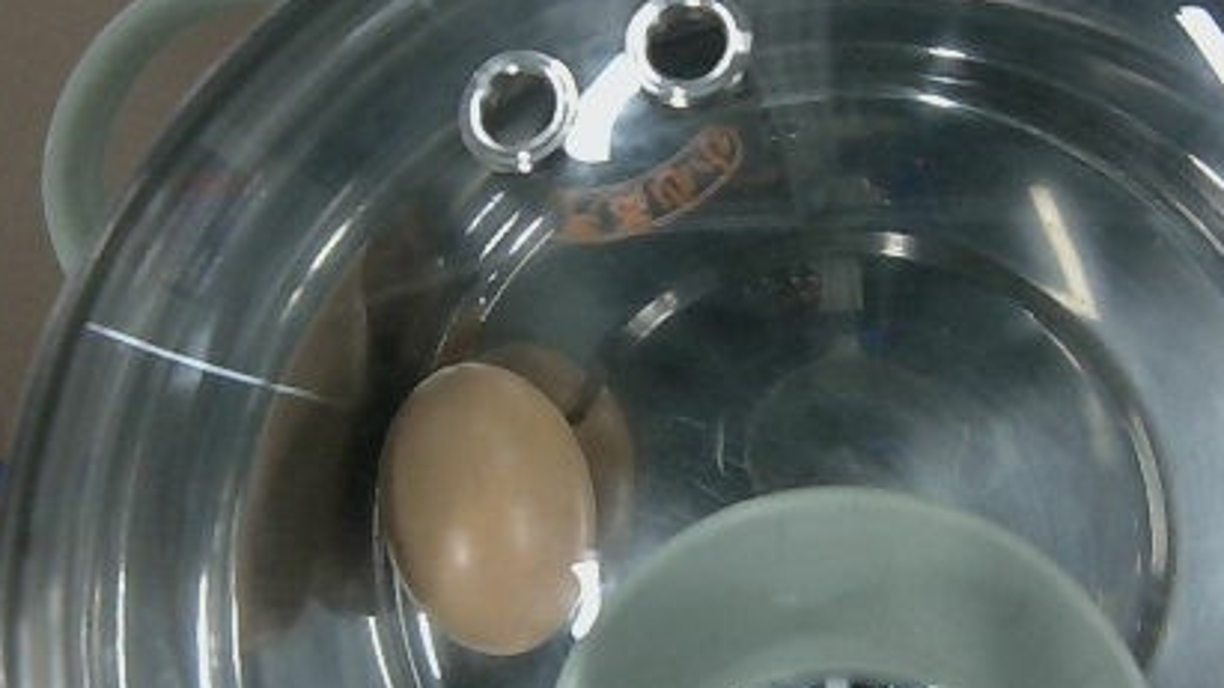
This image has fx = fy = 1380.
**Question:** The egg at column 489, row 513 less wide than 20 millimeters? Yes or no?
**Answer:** no

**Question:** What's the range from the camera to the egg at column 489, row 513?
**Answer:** around 262 millimeters

